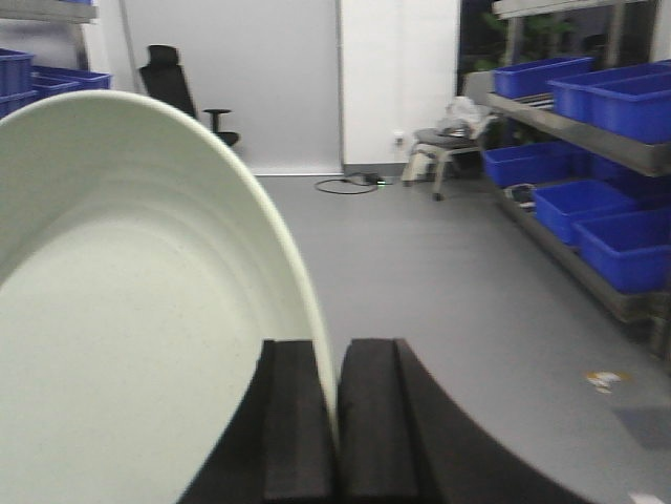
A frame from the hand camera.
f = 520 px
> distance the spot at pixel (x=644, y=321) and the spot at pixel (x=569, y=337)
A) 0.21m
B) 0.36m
B
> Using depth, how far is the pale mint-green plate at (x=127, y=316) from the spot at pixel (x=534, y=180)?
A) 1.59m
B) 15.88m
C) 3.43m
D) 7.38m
C
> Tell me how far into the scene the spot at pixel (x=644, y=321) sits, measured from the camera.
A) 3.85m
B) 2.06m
B
